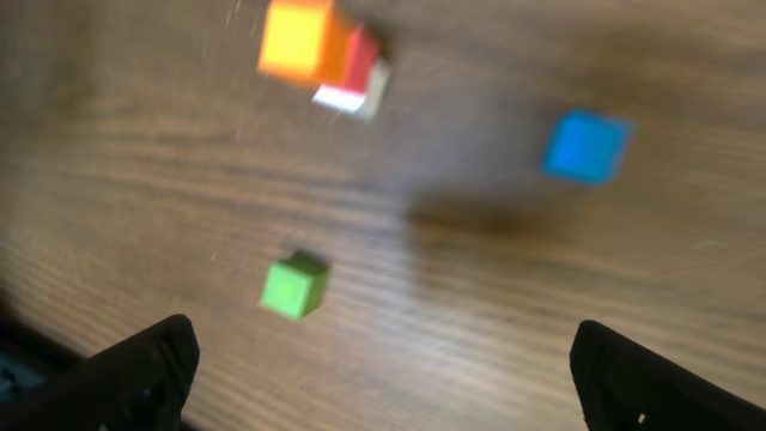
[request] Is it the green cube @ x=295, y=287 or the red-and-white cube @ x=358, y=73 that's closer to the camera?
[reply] the red-and-white cube
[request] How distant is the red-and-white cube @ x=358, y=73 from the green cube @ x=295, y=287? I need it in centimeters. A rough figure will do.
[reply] 13 cm
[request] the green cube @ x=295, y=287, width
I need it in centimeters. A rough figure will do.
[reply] 4 cm
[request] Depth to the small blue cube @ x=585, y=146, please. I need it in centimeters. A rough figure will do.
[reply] 18 cm
